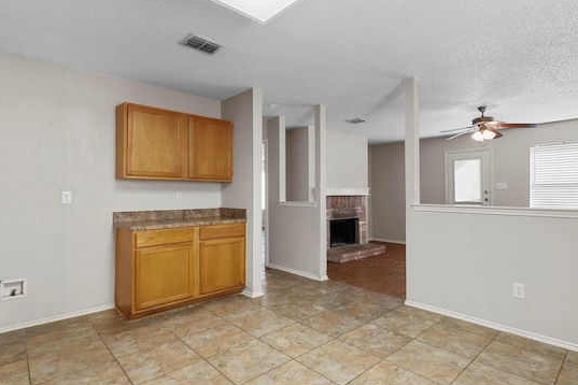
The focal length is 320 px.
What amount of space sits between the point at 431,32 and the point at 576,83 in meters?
2.37

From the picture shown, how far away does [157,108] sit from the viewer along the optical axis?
12.3 ft

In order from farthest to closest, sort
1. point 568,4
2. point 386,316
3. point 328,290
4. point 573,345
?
point 328,290
point 386,316
point 573,345
point 568,4

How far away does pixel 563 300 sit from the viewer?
2.43 meters

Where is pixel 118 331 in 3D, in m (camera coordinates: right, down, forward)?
(-1.46, 1.21, 2.93)

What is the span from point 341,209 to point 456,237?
360 cm

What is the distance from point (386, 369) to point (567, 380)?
45.4 inches

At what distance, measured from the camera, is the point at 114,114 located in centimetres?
355

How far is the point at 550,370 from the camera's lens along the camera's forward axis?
2.10m

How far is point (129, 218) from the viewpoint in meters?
3.68

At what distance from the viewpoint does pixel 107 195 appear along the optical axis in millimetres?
3529

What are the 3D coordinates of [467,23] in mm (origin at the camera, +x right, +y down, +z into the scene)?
(1314, -1243, 2264)

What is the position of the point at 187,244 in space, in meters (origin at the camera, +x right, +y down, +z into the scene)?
(-1.04, 0.54, 3.45)

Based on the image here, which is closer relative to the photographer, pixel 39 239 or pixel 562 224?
pixel 562 224

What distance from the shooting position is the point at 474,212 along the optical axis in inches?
117

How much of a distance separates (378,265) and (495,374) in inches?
133

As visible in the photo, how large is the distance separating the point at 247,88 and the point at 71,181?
204 cm

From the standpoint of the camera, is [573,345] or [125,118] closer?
[573,345]

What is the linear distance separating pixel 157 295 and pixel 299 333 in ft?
4.77

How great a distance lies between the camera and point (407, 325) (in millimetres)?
2908

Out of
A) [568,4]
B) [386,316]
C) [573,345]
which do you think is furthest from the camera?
[386,316]

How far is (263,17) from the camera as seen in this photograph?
2.13 metres

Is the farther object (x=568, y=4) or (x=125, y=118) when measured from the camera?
(x=125, y=118)
